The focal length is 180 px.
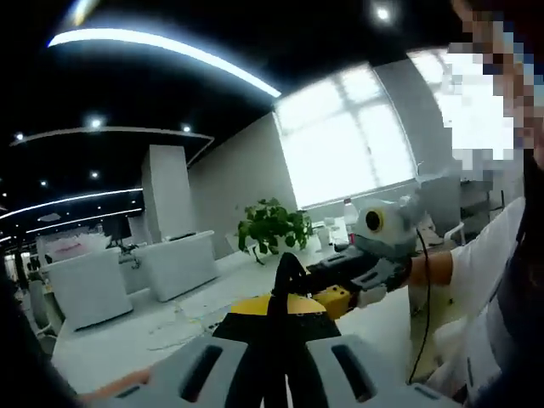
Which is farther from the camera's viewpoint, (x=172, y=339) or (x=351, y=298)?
(x=172, y=339)

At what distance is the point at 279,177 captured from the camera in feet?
9.47

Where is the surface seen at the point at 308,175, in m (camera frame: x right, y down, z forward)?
(0.447, -0.474, 2.654)

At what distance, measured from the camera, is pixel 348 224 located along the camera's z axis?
2.232 feet

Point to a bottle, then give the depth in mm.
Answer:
(347, 209), 684 mm

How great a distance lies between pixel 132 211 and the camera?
4.17 metres

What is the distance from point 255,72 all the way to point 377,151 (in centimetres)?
204.7

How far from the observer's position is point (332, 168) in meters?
2.43

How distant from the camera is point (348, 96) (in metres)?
2.10

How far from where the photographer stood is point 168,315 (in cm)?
44.8

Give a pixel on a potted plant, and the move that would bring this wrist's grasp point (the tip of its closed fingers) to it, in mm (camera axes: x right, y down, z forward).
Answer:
(272, 227), offset (-28, 53, 782)

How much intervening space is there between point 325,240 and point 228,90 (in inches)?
100.24

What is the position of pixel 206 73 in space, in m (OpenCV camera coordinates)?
(-0.953, -1.758, 1.734)

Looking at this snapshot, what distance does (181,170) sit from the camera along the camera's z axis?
290.6cm

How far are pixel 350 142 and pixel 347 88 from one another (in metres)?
0.86

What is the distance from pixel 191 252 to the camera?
2.371ft

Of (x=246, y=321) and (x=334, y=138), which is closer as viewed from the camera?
(x=246, y=321)

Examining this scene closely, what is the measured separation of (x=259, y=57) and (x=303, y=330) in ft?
8.77

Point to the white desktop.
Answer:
(127, 344)

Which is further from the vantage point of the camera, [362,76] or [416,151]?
[362,76]
